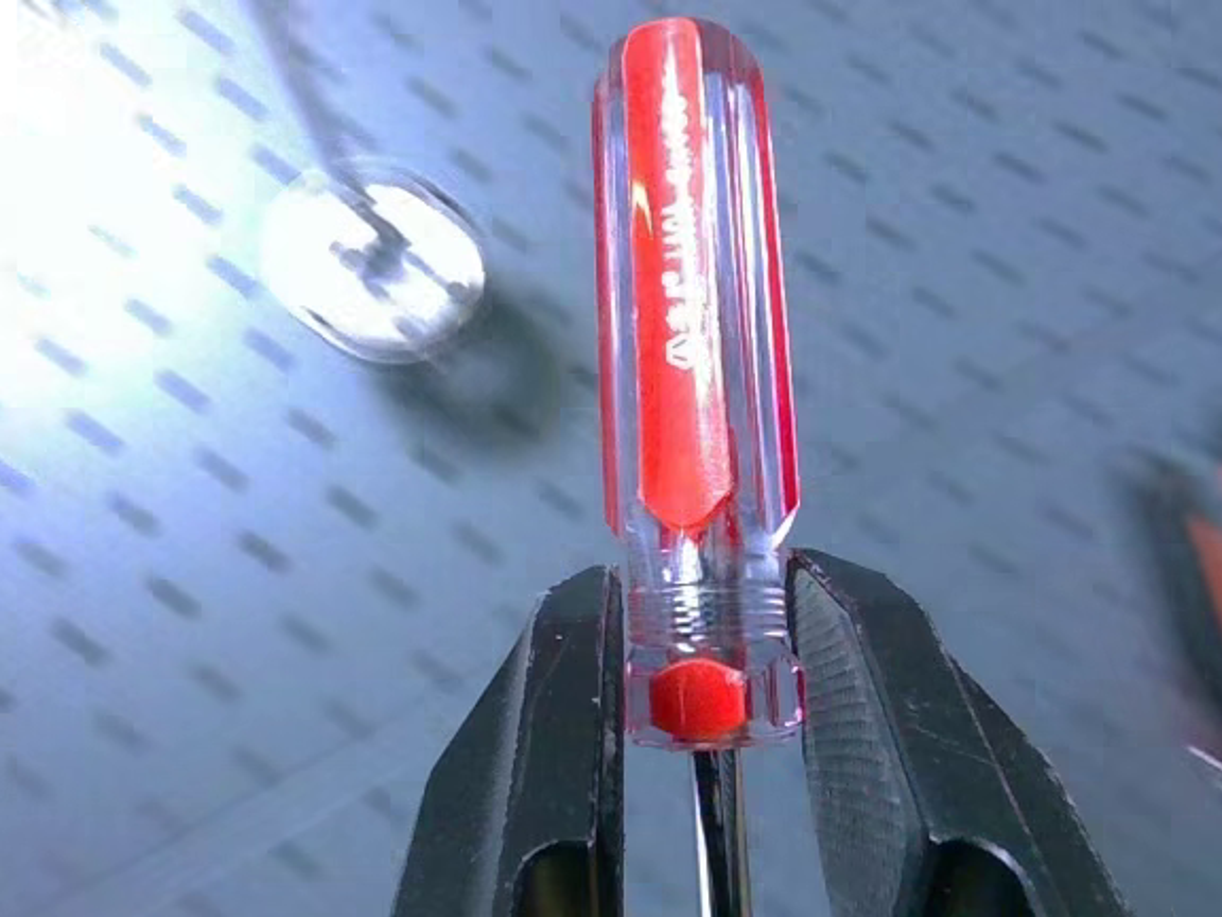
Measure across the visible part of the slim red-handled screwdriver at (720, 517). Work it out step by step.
True span ≈ 2.2 cm
Opposite edges: (609, 523), (791, 514)
Span in the image = √((791 − 609)² + (523 − 514)²) = 182 px
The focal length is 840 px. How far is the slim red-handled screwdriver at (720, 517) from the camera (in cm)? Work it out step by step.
Depth = focal length × true span / span in the image = 840 × 2.2 / 182 = 10.2 cm
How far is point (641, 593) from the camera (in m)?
0.098
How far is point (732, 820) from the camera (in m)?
0.096
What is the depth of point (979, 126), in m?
0.292
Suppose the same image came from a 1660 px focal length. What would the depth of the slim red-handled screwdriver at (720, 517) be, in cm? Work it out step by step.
Depth = focal length × true span / span in the image = 1660 × 2.2 / 182 = 20.1 cm
